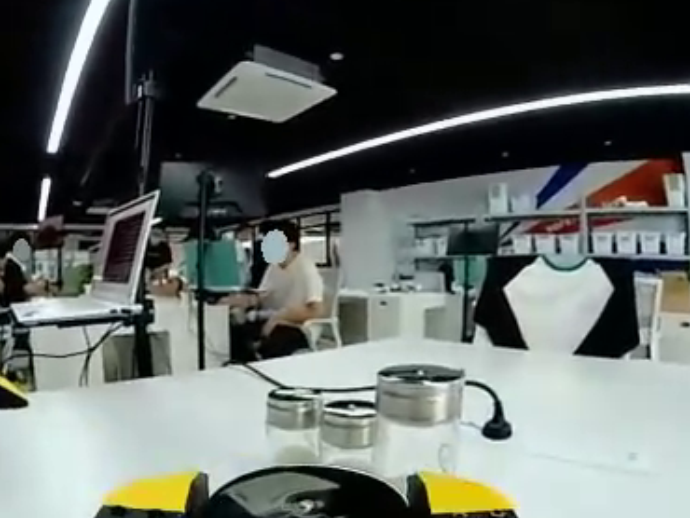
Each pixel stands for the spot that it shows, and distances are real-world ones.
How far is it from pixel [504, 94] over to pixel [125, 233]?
Straight line: 397cm.
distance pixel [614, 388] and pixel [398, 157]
It comes to 525cm.
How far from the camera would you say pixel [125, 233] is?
About 82cm from the camera.
